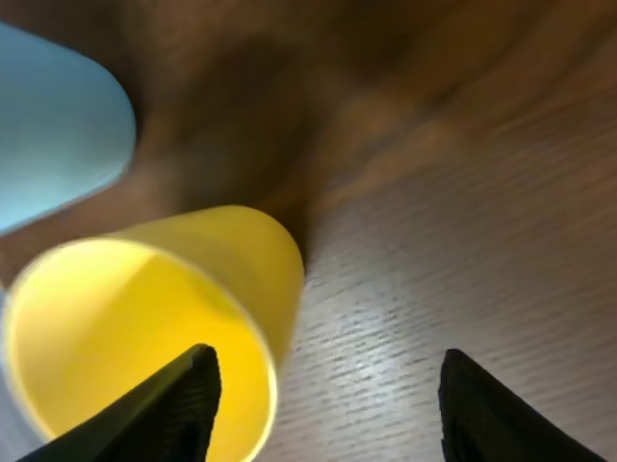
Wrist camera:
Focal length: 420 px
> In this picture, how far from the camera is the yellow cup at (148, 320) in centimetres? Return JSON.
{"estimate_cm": 15.3}
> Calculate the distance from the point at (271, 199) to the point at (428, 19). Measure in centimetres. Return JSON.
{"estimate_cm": 9.0}
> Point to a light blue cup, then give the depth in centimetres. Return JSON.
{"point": [21, 141], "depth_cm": 11.3}
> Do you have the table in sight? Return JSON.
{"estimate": true}
